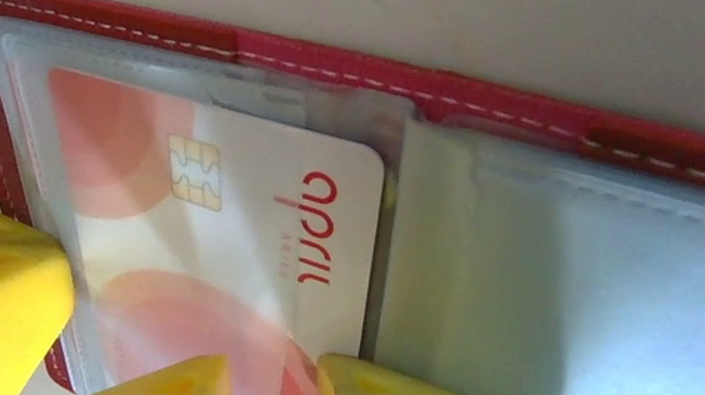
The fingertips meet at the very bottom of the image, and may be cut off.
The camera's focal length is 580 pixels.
1. Does the end effector need a leftward or rightward shift to align with the card holder located at column 560, row 283?
A: left
B: right
B
2. What advance is still needed to bring the fingertips level with the pale credit card in cm?
0.8 centimeters
3. From the jaws, how far left or right is the pale credit card in cm?
left: 0.8 centimeters
4. To aim straight at the card holder located at column 560, row 283, how far up or down in the tool frame should the gripper travel?
A: up: 3.2 centimeters
B: down: 3.2 centimeters
A
